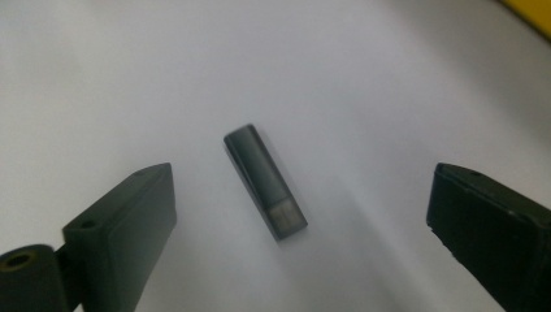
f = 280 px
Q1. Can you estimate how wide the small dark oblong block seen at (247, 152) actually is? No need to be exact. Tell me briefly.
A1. Somewhere near 2 cm.

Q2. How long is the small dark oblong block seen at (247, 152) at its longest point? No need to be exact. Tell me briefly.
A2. Probably 6 cm.

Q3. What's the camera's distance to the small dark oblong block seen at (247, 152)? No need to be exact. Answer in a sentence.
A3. I'd estimate 15 cm.

